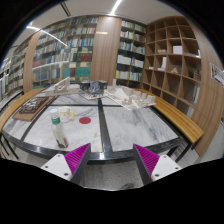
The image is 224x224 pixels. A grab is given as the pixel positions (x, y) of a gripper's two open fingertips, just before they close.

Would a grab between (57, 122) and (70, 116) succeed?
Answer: No

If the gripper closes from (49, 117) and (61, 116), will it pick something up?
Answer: Yes

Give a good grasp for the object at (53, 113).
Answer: [[49, 120], [61, 116]]

